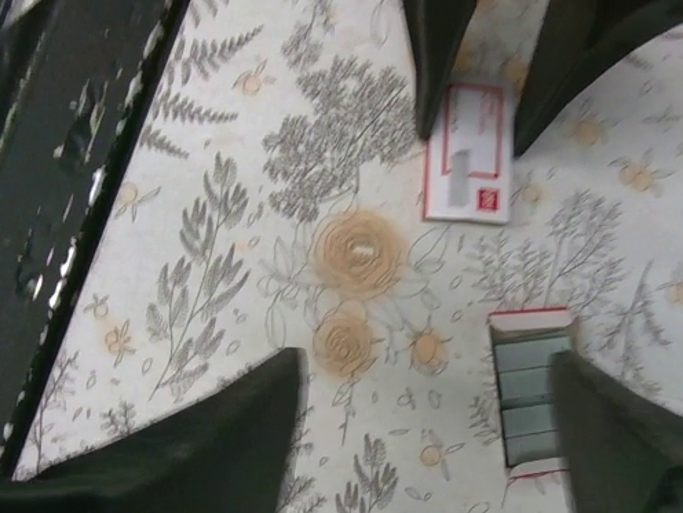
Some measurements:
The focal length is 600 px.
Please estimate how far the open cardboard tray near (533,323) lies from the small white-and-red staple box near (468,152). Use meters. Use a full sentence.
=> From the open cardboard tray near (533,323) to the small white-and-red staple box near (468,152) it is 0.083m.
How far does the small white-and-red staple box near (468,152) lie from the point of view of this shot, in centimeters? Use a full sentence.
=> In camera coordinates, the small white-and-red staple box near (468,152) has a depth of 26.9cm.
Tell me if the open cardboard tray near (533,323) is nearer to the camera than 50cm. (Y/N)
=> Y
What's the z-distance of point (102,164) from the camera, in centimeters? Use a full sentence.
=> Measured from the camera, point (102,164) is 27.9cm away.
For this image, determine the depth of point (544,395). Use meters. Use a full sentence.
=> Along the camera's viewing axis, point (544,395) is 0.259m out.
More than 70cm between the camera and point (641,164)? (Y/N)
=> N
